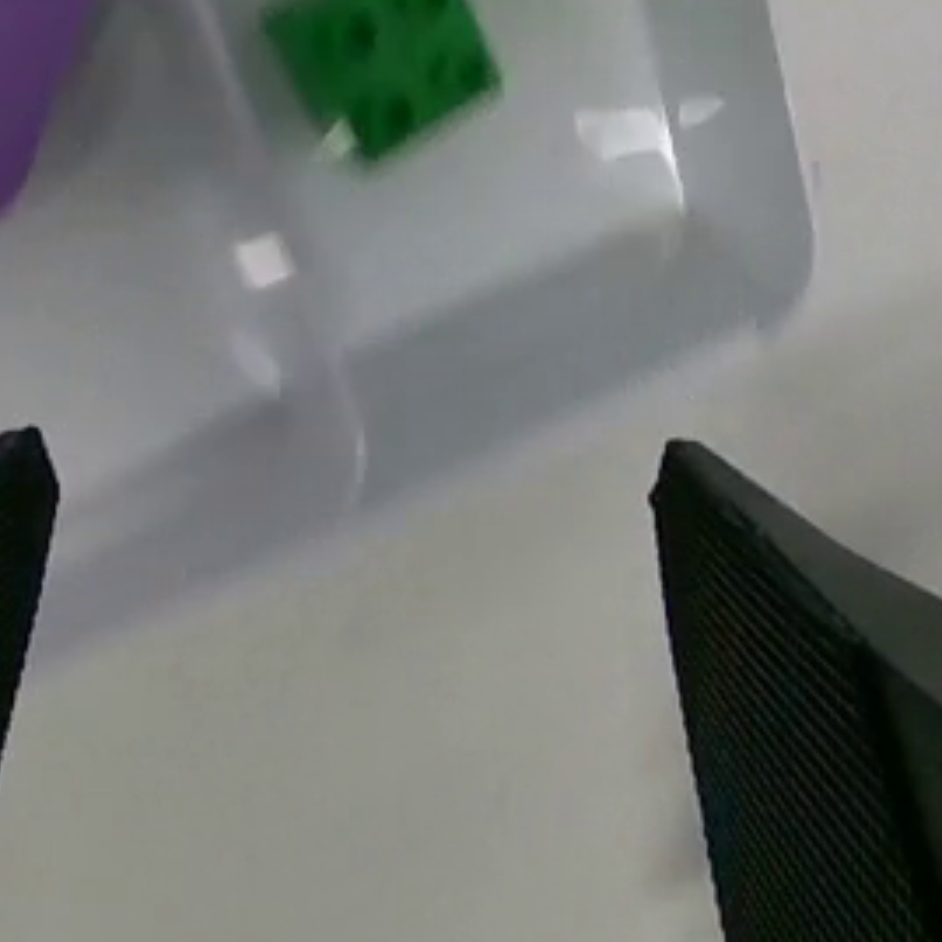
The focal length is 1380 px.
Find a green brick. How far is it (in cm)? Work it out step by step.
Location: (379, 43)
Edges: (301, 96), (470, 12)
Size in the image = sqrt((470 - 301)^2 + (96 - 12)^2) = 189 px
Actual size ≈ 3.4 cm
Distance from the camera = focal length * actual size / size in the image = 1380 * 3.4 / 189 = 24.8 cm
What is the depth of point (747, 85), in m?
0.27
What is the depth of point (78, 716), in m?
0.27
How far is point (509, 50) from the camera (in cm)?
27.4
